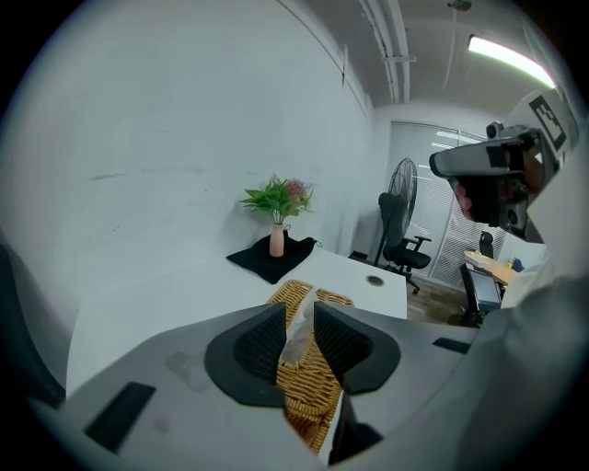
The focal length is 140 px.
For this image, is the camera closer to the spot at (255, 152) or not, when compared with the standing fan near (400, 189)? Format: JSON
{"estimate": true}
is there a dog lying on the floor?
no, there's no dog in view.
What's the range from the camera to the spot at (342, 109) in centimeters? Format: JSON
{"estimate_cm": 89.9}
Taking depth into account, what's the distance between the spot at (411, 279) and the standing fan near (400, 189) in centimeters? Format: JSON
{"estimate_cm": 166.4}
How far does the spot at (406, 260) lie from the point of view of this shot in centimeters? Format: JSON
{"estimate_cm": 134.5}
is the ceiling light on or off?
it's on
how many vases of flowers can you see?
just one
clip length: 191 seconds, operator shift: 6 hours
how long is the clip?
the clip is 191 seconds long.
